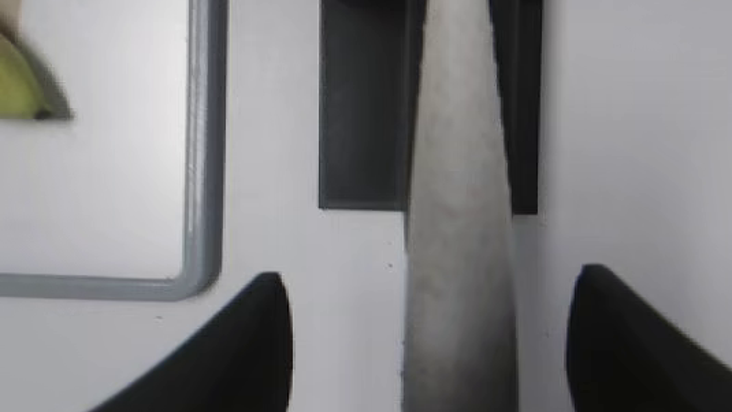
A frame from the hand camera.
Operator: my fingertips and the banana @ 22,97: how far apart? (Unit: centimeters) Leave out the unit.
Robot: 16.2
